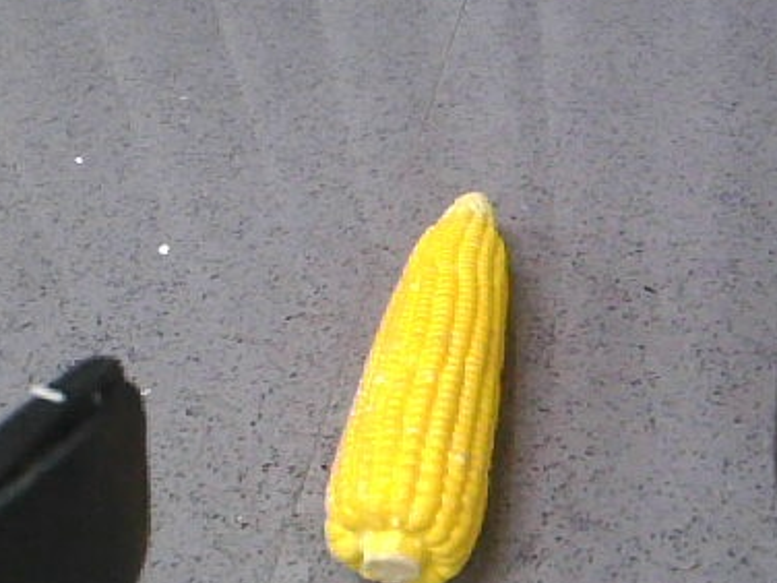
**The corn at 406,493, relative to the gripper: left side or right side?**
Left

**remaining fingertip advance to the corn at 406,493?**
6.1in

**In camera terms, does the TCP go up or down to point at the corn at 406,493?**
Down

